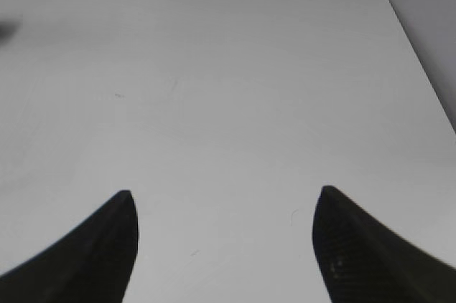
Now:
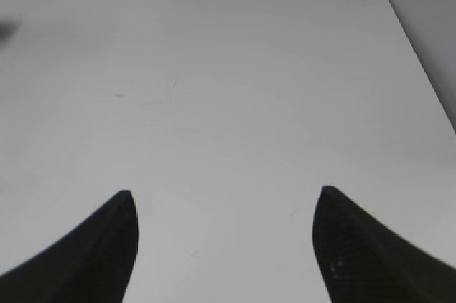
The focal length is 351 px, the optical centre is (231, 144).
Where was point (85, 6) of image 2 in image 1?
[85, 5]
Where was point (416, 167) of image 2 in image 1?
[416, 168]
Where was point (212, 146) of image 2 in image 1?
[212, 146]
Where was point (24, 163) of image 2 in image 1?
[24, 163]
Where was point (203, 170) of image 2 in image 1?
[203, 171]
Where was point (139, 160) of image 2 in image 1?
[139, 160]
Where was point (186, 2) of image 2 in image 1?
[186, 2]
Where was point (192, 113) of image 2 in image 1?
[191, 113]
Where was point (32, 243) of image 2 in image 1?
[32, 244]
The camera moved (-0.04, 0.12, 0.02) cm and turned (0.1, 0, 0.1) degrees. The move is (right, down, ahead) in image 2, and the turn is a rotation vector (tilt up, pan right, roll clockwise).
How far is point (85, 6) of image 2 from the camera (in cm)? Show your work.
Match in image 1: (85, 5)
Lens distortion: small
Corrected for the turn = (85, 5) rotated by (-0.1, 0, -0.1) degrees = (85, 6)
Shift in x = 85 - 85 = 0 px, too small to triangulate
Depth by eye ≈ 54.6 cm
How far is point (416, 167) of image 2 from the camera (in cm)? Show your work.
Match in image 1: (416, 168)
Lens distortion: small
Corrected for the turn = (416, 168) rotated by (-0.1, 0, -0.1) degrees = (416, 168)
Shift in y = 168 - 167 = 1 px, too small to triangulate
Depth by eye ≈ 38.1 cm
